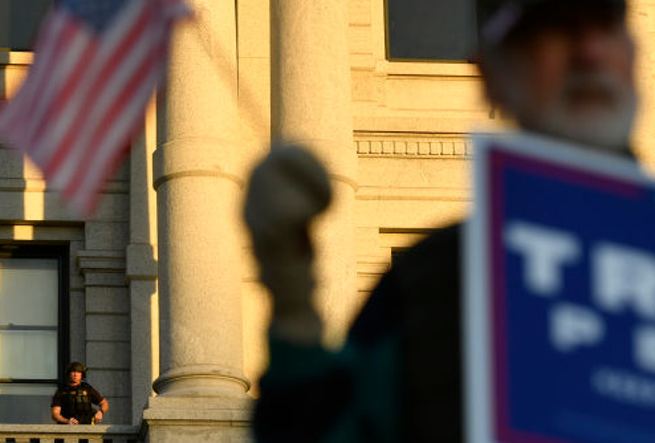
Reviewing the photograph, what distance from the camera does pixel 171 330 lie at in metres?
27.2

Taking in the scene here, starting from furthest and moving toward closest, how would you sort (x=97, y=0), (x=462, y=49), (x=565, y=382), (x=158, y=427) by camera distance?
(x=462, y=49)
(x=158, y=427)
(x=97, y=0)
(x=565, y=382)

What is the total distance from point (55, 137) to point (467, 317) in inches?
98.0

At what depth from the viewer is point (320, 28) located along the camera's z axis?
28.2 meters

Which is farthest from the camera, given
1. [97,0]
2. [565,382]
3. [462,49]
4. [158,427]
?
[462,49]

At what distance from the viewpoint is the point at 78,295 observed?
3030 cm

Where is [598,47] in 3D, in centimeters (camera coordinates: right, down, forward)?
(42, -27, 428)

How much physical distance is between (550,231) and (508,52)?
1.46 ft

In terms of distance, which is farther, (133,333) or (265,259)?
(133,333)

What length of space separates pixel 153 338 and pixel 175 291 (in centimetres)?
257

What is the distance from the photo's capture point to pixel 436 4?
104 ft

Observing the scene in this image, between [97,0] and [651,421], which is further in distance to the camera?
[97,0]

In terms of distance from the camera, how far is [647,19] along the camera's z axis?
31.4 m

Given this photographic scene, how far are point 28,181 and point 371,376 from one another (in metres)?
26.1

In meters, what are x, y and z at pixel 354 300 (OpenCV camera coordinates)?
(0.28, 0.80, 27.76)

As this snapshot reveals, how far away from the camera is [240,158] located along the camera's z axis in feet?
92.5

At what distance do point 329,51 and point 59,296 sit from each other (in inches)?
181

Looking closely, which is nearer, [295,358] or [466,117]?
[295,358]

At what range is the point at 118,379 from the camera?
29.9m

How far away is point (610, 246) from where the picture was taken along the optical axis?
4.03 meters

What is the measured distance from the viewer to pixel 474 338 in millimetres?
3866

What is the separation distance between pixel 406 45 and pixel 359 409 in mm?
27260

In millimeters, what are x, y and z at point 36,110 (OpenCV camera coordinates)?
(-669, -254, 6300)
